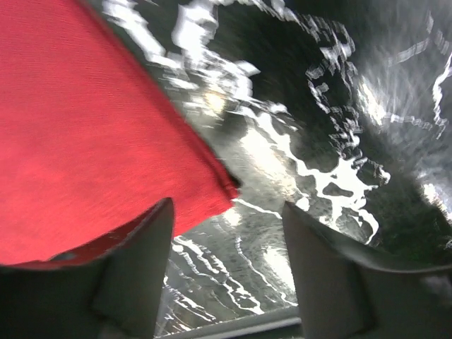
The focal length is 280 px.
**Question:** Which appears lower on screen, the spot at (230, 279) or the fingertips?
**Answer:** The spot at (230, 279).

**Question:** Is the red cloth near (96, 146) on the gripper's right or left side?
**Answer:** Left!

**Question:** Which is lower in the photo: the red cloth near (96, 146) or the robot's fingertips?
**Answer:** The robot's fingertips.

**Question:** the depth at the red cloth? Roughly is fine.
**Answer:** 8in.

